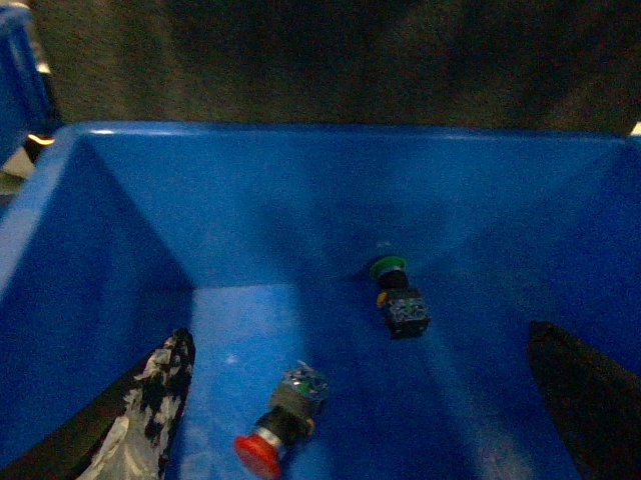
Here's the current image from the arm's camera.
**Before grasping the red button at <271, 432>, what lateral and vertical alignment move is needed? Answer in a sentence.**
The lateral and vertical move bringing the gripper in line with the red button at <271, 432> is 45 mm left and 168 mm down.

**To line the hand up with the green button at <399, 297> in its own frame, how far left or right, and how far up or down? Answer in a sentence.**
In gripper coordinates, pointing the fingers straight at the green button at <399, 297> calls for a shift of 55 mm right and 152 mm down.

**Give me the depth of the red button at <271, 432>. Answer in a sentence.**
By my estimate, the red button at <271, 432> is 264 mm from the camera.

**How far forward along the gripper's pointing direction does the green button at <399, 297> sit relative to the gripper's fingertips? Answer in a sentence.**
Along where the gripper points, the separation between its tips and the green button at <399, 297> is 212 mm.

